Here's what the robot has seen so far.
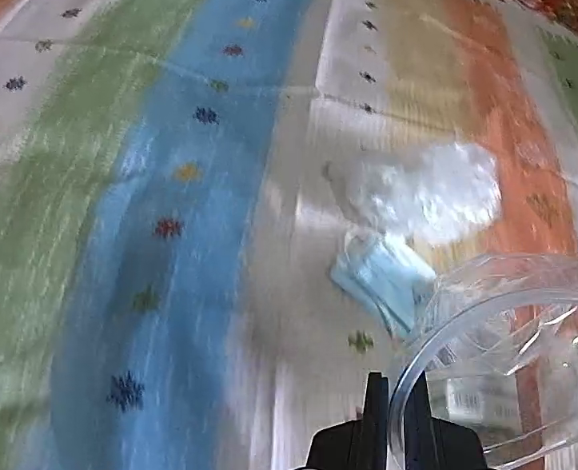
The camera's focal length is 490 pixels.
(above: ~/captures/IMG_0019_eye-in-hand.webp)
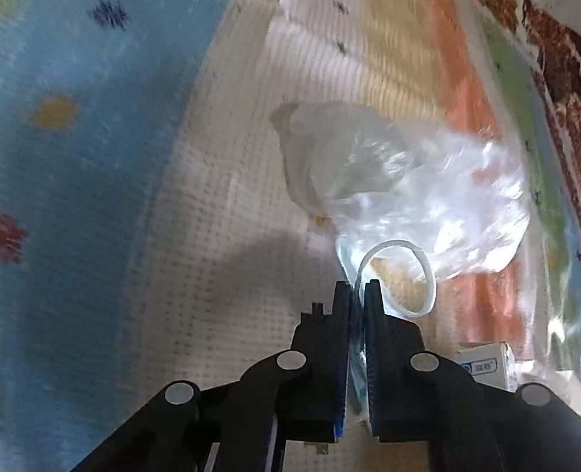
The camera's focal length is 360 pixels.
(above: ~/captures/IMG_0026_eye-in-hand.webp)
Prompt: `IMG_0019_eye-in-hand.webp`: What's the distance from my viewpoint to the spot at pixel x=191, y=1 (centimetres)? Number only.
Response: 51.0

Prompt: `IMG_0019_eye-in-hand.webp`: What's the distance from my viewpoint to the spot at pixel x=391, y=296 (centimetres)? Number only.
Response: 33.3

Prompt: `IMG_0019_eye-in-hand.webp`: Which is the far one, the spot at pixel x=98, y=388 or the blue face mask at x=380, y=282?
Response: blue face mask at x=380, y=282

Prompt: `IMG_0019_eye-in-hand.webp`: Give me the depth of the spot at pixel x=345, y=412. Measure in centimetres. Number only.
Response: 29.2

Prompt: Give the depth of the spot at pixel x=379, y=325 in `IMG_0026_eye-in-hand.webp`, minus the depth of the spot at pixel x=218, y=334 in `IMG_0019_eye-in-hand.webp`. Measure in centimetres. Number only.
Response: -21.0

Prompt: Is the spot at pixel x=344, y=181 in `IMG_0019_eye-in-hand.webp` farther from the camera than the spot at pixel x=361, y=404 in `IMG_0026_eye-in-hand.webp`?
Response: yes

